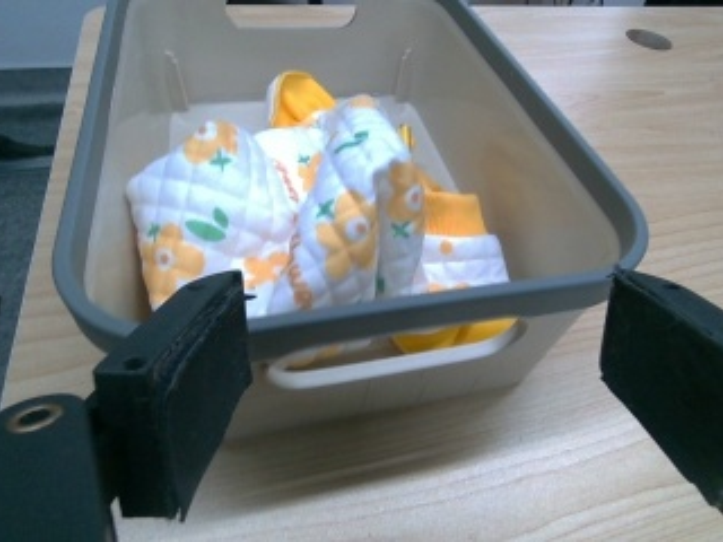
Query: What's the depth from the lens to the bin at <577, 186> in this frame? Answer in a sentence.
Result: The camera is separated from the bin at <577, 186> by 20.4cm.
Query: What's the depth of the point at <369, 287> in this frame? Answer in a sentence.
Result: The camera is separated from the point at <369, 287> by 17.9cm.
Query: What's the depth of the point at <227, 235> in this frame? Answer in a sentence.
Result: The camera is separated from the point at <227, 235> by 18.8cm.
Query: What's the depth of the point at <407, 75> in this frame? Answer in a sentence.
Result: The camera is separated from the point at <407, 75> by 35.6cm.
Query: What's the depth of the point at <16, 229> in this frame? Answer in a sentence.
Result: The camera is separated from the point at <16, 229> by 106.4cm.
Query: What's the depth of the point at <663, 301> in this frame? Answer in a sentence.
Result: The camera is separated from the point at <663, 301> by 8.2cm.
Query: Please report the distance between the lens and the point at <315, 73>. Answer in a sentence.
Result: The point at <315, 73> has a depth from the camera of 35.2cm.
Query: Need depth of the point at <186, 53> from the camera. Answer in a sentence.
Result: The depth at the point at <186, 53> is 32.0cm.
